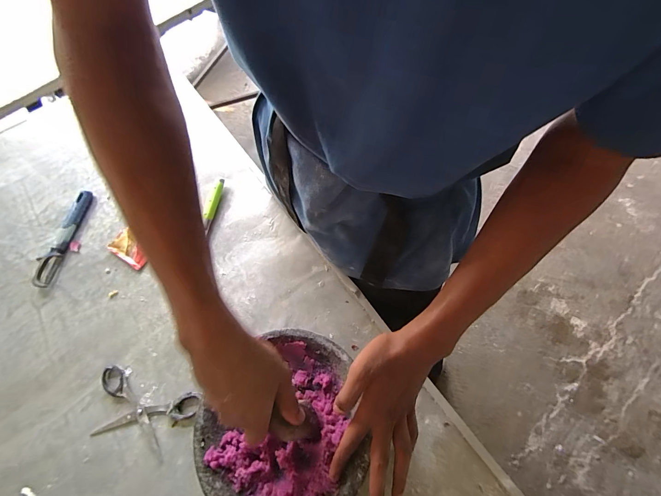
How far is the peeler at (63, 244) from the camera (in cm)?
53.9
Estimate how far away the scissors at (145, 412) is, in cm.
41.3
